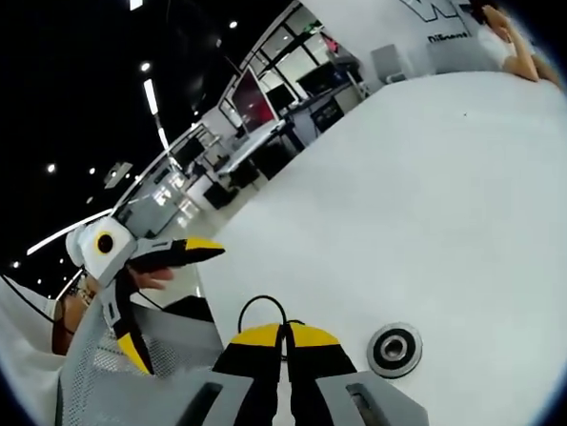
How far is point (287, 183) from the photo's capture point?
50.2 cm

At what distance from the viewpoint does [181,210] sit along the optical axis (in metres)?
4.678

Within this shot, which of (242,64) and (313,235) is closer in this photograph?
(313,235)

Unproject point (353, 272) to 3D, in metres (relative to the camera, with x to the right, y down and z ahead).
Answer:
(0.073, 0.061, 0.195)

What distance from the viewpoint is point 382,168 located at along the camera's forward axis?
301mm

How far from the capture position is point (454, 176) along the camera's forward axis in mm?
187

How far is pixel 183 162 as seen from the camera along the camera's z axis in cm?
314.8

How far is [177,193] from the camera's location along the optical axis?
4.796 meters

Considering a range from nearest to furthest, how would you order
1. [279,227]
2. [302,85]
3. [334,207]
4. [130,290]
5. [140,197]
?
1. [130,290]
2. [334,207]
3. [279,227]
4. [302,85]
5. [140,197]

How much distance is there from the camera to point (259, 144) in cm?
61.8

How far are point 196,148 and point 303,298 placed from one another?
359.2 centimetres

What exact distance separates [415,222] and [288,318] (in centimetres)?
17.5

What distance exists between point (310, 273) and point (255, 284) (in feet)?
0.294

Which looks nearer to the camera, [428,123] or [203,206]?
[428,123]

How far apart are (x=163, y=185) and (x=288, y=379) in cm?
553.9

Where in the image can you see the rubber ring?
(260,309)

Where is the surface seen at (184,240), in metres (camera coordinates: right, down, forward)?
(-0.125, 0.033, 0.230)

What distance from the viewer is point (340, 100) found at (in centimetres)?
193.8
